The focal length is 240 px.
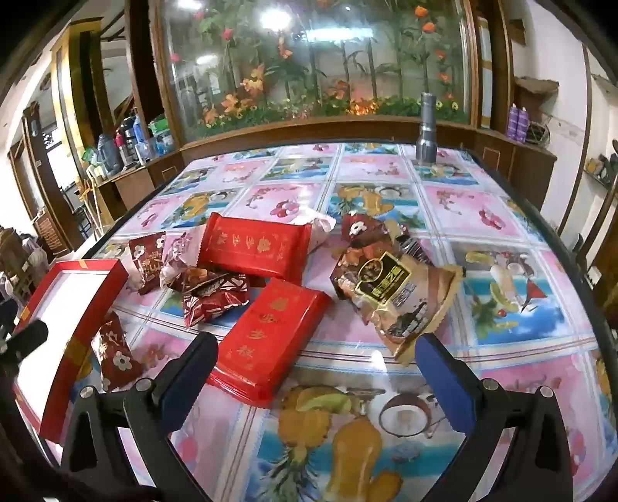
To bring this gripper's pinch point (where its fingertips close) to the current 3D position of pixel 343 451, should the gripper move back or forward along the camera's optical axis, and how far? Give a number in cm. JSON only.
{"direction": "back", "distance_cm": 2.3}

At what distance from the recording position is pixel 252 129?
3.724 ft

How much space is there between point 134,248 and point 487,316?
380 millimetres

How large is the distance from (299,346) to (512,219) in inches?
13.35

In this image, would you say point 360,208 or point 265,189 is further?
point 265,189

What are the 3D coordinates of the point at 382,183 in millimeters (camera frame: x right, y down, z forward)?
(109, -133, 356)

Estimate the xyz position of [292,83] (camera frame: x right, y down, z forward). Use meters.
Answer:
(-0.127, -0.993, 1.015)

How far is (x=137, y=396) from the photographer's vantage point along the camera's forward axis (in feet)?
0.172

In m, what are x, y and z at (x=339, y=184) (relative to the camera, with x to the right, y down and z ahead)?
(0.039, -0.131, 0.366)

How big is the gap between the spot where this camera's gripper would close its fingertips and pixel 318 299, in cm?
5.1

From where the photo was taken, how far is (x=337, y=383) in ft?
0.466

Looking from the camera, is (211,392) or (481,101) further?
(481,101)

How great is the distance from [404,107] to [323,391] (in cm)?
139.2

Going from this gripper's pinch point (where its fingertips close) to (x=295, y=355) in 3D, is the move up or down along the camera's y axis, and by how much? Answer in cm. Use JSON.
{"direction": "down", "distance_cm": 2.5}

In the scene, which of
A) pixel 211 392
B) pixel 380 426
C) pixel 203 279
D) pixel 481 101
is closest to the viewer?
pixel 380 426

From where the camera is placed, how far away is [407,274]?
0.511 feet

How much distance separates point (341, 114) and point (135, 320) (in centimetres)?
130.7

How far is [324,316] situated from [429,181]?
12.31 inches

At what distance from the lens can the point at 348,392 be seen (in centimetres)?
13.6

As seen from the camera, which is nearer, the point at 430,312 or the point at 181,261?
the point at 430,312

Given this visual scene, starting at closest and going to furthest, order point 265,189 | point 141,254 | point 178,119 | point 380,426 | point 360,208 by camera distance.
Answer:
point 380,426, point 141,254, point 360,208, point 265,189, point 178,119

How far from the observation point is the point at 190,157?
1.247 meters

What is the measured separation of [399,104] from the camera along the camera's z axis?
1028mm

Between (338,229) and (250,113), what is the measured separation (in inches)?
49.43

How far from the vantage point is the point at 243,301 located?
0.613 ft

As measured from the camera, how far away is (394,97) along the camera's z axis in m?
1.013

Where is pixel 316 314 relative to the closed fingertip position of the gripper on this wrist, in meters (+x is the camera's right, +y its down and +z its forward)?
(0.000, 0.000, 0.045)
